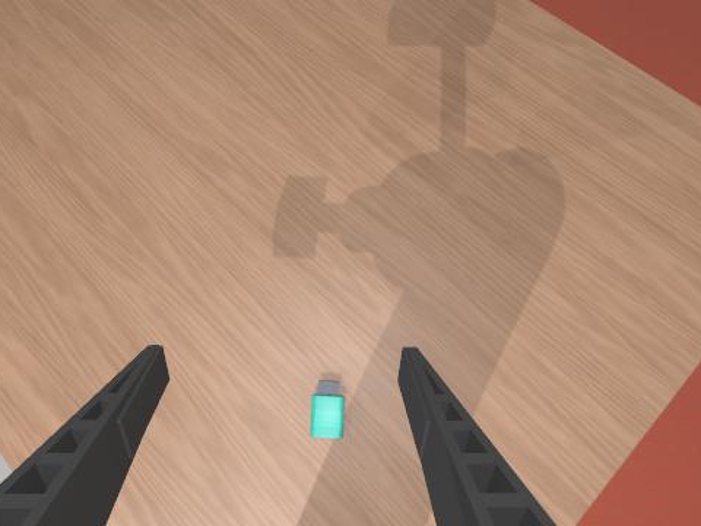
distance camera the point at (503, 124)
In centimetres, please. Answer: 29.6
I'd like to know the distance between the point at (503, 124) and the plug at (327, 411). In centimetres, please. Answer: 24.8
From where this photo was taken, how far away is the plug at (327, 411)? In centimetres, please. Answer: 23.3
Could you check if the point at (529, 57) is closer to the camera than 55 centimetres? Return a boolean. Answer: true
What's the distance to the point at (444, 171) from the camera position? In centimetres, please. Answer: 28.5
What is the depth value of the point at (497, 57)? In centimetres, please. Answer: 31.1
